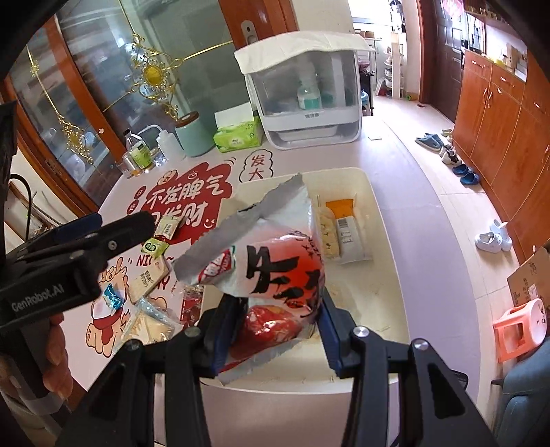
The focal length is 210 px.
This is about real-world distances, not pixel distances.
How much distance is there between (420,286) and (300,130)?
440 mm

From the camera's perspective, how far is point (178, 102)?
57.4cm

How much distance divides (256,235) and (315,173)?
27.0 centimetres

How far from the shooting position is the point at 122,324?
1.159 feet

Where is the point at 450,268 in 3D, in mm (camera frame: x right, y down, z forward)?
(306, 56, 270)

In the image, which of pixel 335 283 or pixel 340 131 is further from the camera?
pixel 340 131

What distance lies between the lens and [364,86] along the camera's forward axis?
5.248 feet

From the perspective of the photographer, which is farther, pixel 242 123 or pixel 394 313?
pixel 242 123

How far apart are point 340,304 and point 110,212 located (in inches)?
32.83

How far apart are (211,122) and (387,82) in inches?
113.58

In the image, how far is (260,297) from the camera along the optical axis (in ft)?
0.293

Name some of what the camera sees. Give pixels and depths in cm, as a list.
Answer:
- snack bag [275, 261]: 8.9 cm

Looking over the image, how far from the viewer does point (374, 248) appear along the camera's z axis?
0.292 m

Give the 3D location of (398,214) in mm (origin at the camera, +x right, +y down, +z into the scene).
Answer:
(236, -43, 355)

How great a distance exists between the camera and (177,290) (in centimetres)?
37.3

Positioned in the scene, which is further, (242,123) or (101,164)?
(101,164)

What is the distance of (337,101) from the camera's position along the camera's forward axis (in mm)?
403

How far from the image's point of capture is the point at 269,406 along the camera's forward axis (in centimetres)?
23.1
